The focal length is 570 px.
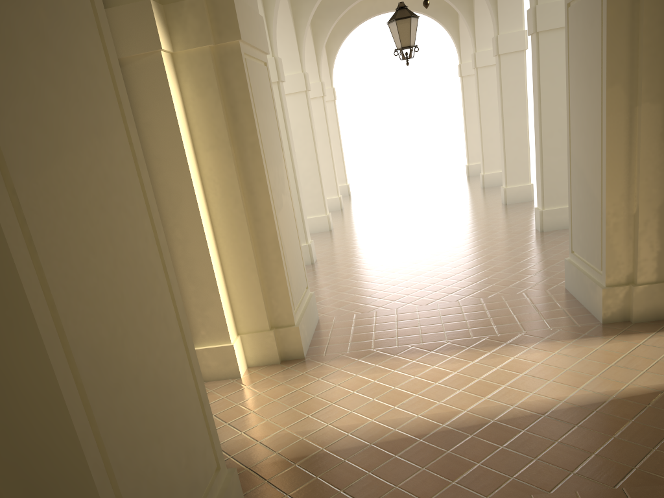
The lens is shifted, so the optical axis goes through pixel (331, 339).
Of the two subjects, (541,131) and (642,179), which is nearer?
(642,179)

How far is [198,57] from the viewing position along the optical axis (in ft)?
19.2

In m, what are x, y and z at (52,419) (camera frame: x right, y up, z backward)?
(-1.16, -0.33, -2.36)

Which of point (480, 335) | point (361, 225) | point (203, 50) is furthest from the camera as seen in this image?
point (361, 225)

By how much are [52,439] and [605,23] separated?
19.9 ft

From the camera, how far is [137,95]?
5.77m

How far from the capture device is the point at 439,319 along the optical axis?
7.55m

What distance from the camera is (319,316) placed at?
8530 millimetres

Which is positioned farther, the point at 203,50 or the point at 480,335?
the point at 480,335

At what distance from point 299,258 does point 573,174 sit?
364cm

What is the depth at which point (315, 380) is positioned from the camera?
636 cm

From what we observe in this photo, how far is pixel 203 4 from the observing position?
565cm

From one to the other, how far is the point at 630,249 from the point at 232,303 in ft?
14.9

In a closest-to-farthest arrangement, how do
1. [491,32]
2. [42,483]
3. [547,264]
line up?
[42,483], [547,264], [491,32]

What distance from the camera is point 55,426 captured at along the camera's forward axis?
237 cm

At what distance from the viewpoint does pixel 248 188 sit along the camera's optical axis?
639 cm

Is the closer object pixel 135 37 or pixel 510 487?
pixel 510 487

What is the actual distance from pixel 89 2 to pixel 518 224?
35.4 ft

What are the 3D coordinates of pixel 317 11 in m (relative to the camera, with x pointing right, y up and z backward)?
(-0.44, 9.85, -17.08)

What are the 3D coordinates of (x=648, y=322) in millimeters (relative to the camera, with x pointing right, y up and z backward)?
(3536, 190, -6340)

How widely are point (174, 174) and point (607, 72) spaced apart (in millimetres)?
4517

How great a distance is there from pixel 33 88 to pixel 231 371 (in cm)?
462

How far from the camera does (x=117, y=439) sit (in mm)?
2672
